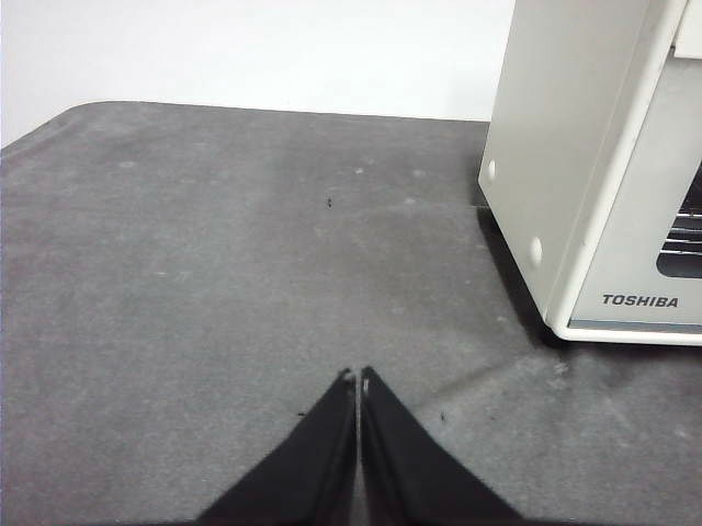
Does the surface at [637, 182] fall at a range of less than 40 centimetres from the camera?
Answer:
Yes.
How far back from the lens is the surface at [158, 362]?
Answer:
About 28.3 centimetres.
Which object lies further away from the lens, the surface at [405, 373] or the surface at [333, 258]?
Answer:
The surface at [333, 258].
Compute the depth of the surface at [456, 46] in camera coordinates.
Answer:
About 65.6 centimetres.
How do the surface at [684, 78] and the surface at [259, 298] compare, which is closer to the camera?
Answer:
The surface at [684, 78].
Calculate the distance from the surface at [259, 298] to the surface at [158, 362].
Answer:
About 7.8 centimetres.
